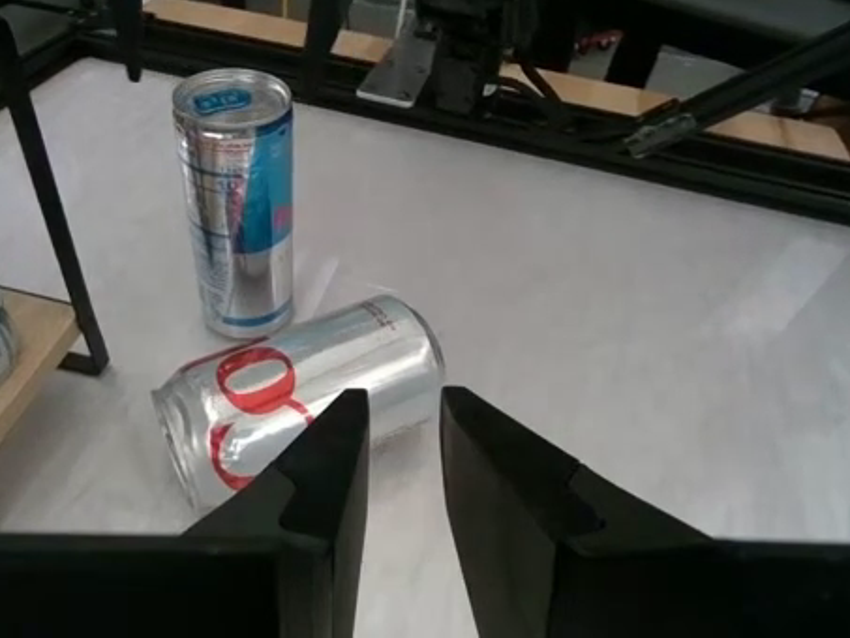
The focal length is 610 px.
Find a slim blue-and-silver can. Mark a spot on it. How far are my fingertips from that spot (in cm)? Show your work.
Where the fingertips would meet: pixel (399, 412), depth ~ 11.0 cm
Slim blue-and-silver can: pixel (231, 102), depth ~ 26.1 cm
Ahead = object depth - fingertip depth = 26.1 - 11.0 = 15.1 cm
Right of the fingertips ~ -5.8 cm
Down from the fingertips ~ -10.7 cm
Total distance = sqrt(ahead**2 + right**2 + down**2) = sqrt(15.1**2 + (-5.8)**2 + (-10.7)**2) = 19.4 cm
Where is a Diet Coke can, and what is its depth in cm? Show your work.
Pixel: (244, 396)
Opposite edges: (168, 447), (435, 341)
Apparent size = sqrt((435 - 168)**2 + (447 - 341)**2) = 287 px
Real size ~ 12.2 cm
Distance from the camera = focal length * real size / apparent size = 610 * 12.2 / 287 = 25.9 cm
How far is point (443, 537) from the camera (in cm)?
27.5
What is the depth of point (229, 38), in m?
0.602
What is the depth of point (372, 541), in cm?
27.1
